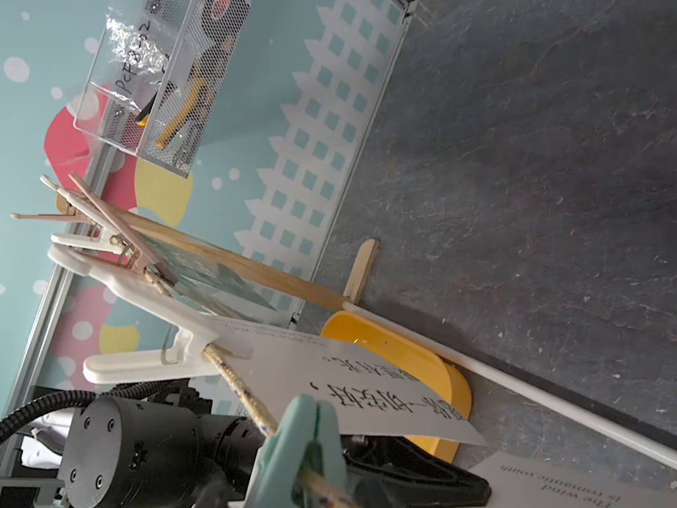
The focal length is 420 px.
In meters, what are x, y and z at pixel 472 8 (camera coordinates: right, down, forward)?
(0.207, -0.365, 0.731)

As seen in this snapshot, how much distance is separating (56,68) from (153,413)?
57.8 centimetres

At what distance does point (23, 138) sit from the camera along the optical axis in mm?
571

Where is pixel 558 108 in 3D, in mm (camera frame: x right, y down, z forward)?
(264, -163, 566)

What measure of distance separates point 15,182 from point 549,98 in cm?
74.1

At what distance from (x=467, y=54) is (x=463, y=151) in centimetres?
16.3

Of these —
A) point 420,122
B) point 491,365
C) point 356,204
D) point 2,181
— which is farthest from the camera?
point 356,204

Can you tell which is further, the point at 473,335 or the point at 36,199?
the point at 36,199

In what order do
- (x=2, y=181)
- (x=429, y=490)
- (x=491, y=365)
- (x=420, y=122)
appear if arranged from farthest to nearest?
1. (x=420, y=122)
2. (x=2, y=181)
3. (x=491, y=365)
4. (x=429, y=490)

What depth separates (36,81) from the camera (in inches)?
22.47

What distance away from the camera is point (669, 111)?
0.478 m

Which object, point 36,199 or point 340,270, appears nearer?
point 36,199

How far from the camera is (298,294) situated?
64.8 centimetres

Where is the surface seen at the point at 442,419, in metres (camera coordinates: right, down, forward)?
(0.057, 0.088, 0.245)

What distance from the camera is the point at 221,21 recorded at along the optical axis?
0.568m

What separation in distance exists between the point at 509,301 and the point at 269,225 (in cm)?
47.2

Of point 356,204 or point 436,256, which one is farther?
point 356,204

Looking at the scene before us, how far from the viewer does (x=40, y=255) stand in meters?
0.606

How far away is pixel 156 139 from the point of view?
0.545 meters

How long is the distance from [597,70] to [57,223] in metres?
0.756

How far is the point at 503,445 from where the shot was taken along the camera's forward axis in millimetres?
486

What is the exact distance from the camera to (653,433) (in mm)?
404

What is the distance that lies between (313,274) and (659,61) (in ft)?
1.820
